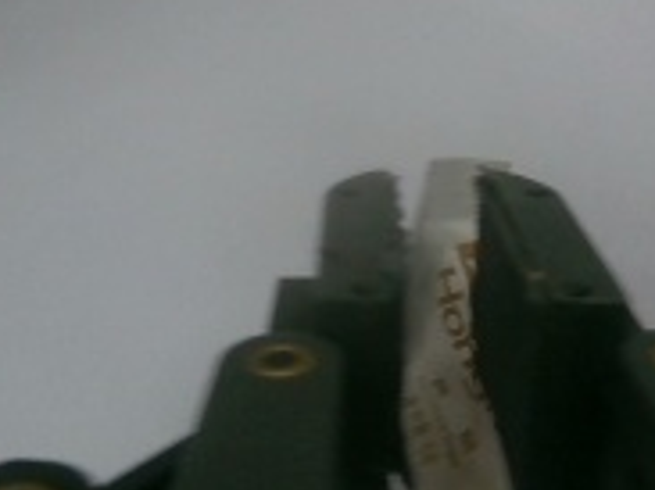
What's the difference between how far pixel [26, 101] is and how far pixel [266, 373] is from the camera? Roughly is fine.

10 centimetres

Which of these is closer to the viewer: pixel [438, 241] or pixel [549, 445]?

pixel [549, 445]

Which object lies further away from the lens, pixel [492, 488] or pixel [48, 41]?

pixel [48, 41]

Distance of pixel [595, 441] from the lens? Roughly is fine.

8 centimetres

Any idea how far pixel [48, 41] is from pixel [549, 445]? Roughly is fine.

15 centimetres

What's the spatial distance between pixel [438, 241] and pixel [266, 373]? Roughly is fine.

5 centimetres

